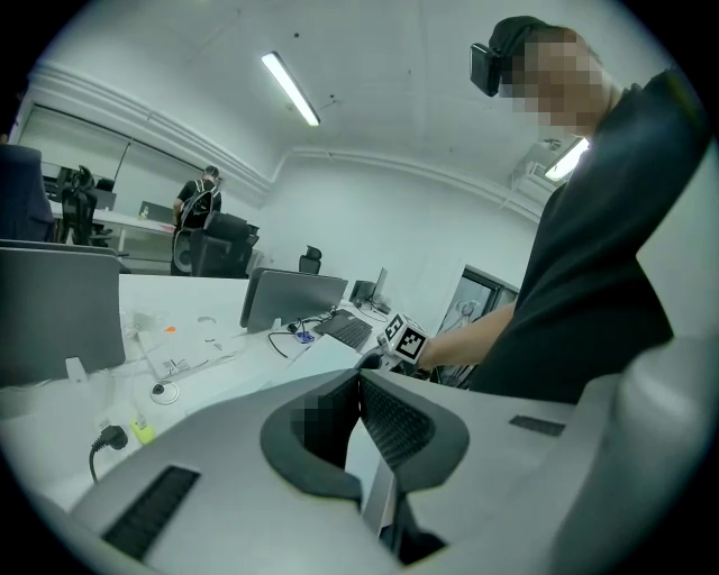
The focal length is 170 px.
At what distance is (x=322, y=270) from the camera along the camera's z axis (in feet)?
9.63

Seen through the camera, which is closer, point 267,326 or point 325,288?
point 267,326

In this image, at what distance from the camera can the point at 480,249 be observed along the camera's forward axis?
2.22m

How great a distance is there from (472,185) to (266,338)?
2960 mm

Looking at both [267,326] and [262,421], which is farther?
[267,326]

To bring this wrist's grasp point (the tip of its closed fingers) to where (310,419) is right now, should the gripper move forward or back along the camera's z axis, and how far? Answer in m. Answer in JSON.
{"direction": "back", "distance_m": 0.047}

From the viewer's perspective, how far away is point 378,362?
37.0cm

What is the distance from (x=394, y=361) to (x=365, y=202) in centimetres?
283.7

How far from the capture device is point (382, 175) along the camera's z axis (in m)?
2.59

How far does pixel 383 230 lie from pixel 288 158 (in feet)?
9.09

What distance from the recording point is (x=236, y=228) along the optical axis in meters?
1.08

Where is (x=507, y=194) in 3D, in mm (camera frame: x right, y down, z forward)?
(2102, -1315, 1771)

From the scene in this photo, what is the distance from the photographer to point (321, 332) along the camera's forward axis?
80.7 centimetres

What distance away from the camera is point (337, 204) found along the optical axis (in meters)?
2.82

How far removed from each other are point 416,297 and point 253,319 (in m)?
2.32

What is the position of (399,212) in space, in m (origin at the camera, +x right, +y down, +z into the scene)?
(0.650, -1.191, 2.535)

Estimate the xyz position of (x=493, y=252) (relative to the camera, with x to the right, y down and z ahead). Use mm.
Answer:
(2050, -540, 2158)

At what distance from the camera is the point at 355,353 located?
2.054 feet

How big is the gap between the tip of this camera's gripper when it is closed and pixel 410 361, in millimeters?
252

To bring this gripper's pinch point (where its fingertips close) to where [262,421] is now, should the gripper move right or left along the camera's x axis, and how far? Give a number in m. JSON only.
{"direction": "left", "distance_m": 0.044}

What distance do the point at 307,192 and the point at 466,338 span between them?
11.627ft

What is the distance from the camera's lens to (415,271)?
8.193 feet

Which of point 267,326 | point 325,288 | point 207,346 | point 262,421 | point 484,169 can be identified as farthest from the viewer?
point 484,169

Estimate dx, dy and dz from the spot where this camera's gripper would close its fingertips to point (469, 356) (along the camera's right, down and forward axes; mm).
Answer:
(226, 93, 199)

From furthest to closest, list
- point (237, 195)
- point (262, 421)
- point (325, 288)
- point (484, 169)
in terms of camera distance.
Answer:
1. point (237, 195)
2. point (484, 169)
3. point (325, 288)
4. point (262, 421)

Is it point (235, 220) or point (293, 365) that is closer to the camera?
point (293, 365)

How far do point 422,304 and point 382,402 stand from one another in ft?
8.48
